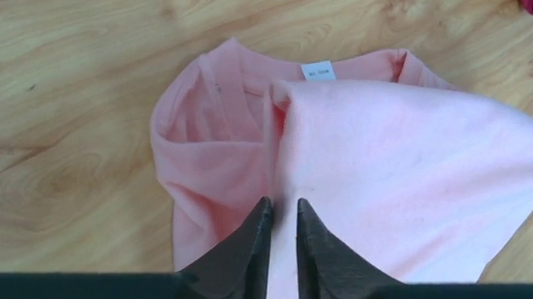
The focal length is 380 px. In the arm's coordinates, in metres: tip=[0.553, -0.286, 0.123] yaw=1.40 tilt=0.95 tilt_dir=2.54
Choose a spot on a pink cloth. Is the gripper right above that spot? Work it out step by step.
Pink cloth: pixel (424, 171)
Where the gripper would land: (214, 191)
Error right in the picture ≈ 0.091 m
Error up in the picture ≈ 0.014 m
Picture right, in the arm's axes = (cos(yaw), sin(yaw)) = (cos(1.40), sin(1.40)) = (0.170, 0.985)
Picture up, in the arm's axes = (-sin(yaw), cos(yaw)) = (-0.985, 0.170)
Move = error right × picture right + error up × picture up = 0.091 × (0.170, 0.985) + 0.014 × (-0.985, 0.170) = (0.002, 0.092) m
Target = tip + move = (0.553, -0.286) + (0.002, 0.092) = (0.555, -0.194) m
Distance to move = √(0.002² + 0.092²) = 0.092 m
Lined up (within 0.02 m)? 0.092 ≥ 0.02, so no
